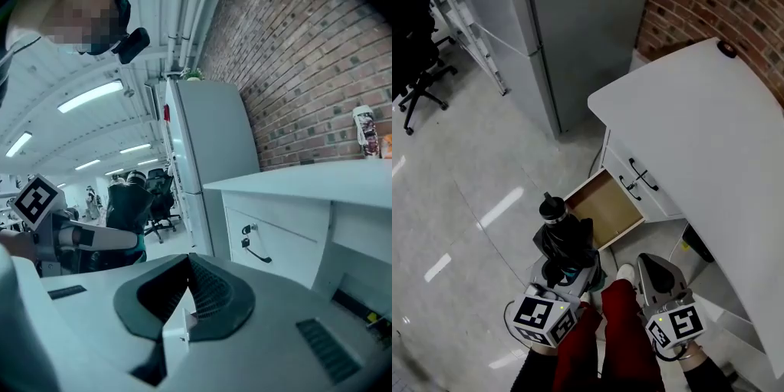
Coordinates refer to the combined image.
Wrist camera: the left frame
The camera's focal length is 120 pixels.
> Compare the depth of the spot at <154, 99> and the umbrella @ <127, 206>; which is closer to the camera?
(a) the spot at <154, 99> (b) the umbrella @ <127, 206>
b
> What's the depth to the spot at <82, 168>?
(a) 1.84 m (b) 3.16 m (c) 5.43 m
b
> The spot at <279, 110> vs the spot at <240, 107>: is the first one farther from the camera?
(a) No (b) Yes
a
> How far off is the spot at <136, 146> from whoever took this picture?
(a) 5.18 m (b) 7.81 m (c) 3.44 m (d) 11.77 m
c
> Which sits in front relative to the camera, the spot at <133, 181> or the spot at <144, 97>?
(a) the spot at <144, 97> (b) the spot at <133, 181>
b
